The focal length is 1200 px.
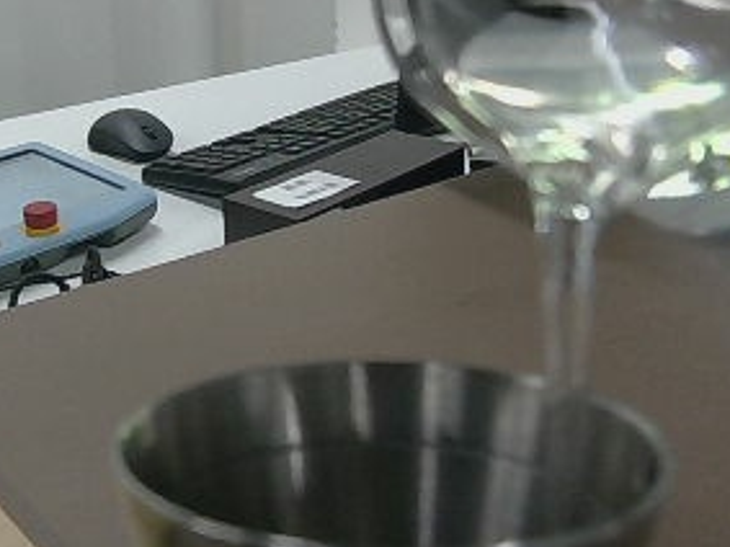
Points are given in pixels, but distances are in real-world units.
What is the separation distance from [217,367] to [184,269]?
130 millimetres

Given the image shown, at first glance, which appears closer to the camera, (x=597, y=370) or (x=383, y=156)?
(x=597, y=370)

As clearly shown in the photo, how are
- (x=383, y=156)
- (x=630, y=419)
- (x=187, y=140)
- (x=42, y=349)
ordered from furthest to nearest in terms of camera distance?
(x=187, y=140) > (x=383, y=156) > (x=42, y=349) > (x=630, y=419)

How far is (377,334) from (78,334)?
164 millimetres

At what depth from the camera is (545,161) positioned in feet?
0.392

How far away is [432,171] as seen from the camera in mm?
1035

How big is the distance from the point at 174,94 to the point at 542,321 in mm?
913

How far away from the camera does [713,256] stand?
0.754 meters

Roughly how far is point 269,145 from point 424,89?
1.092 metres

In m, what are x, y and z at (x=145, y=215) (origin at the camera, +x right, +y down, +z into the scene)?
(-0.193, -0.051, 1.045)

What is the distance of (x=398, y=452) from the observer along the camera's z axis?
12.5cm

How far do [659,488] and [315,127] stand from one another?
3.847 ft

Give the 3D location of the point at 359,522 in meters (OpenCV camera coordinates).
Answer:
(-0.001, 0.025, 0.125)

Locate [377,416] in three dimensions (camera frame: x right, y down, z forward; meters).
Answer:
(0.001, 0.015, 0.126)

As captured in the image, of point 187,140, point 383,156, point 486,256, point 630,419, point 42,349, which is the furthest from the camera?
point 187,140

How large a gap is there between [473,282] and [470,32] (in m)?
0.603

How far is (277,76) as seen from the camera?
1.563 meters

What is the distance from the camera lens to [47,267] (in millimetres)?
960

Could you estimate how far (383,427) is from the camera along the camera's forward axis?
0.412ft

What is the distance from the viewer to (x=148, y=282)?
0.715 meters

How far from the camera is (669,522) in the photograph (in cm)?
50.4

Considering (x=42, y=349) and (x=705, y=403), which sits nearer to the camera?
(x=705, y=403)

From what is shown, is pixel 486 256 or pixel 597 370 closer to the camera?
pixel 597 370
